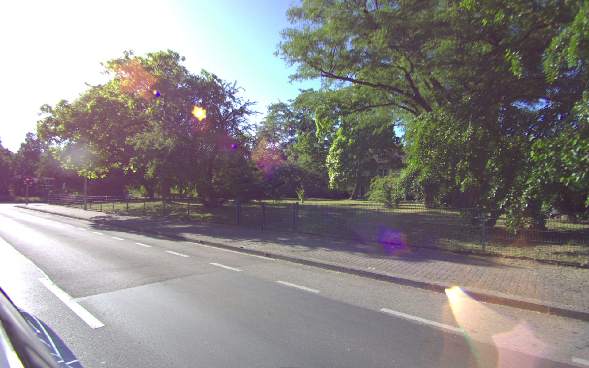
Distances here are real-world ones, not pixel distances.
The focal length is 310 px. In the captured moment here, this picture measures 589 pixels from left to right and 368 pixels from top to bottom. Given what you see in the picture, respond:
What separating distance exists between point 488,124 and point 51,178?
48.0 metres

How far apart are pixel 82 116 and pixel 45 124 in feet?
10.4

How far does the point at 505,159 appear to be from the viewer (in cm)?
856

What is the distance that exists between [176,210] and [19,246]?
36.3 feet

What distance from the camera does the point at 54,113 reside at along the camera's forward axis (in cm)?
2257

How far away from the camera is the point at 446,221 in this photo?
9910mm

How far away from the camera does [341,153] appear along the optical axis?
30168mm

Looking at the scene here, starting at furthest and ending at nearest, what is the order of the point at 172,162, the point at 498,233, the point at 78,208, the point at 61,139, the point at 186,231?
the point at 78,208
the point at 61,139
the point at 172,162
the point at 186,231
the point at 498,233

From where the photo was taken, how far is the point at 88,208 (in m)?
27.8

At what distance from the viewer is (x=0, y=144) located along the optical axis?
67.6m

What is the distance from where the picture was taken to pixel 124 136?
1824 centimetres

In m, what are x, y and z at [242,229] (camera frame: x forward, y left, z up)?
(12.17, 1.90, -1.79)

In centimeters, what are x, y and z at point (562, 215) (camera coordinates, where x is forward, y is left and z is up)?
(731, -651, -76)

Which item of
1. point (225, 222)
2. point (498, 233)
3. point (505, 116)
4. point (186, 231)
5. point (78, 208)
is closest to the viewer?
point (505, 116)

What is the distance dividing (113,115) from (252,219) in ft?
44.3

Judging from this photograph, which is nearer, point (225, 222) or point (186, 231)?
point (186, 231)

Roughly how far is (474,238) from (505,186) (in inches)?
63.2

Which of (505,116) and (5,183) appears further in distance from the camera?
(5,183)

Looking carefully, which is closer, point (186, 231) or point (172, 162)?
point (186, 231)

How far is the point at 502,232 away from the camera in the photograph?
8059mm

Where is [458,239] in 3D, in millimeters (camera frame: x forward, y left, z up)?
(8020, -4406, -1450)

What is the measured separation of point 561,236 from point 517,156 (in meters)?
2.11

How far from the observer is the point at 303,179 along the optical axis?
757 inches
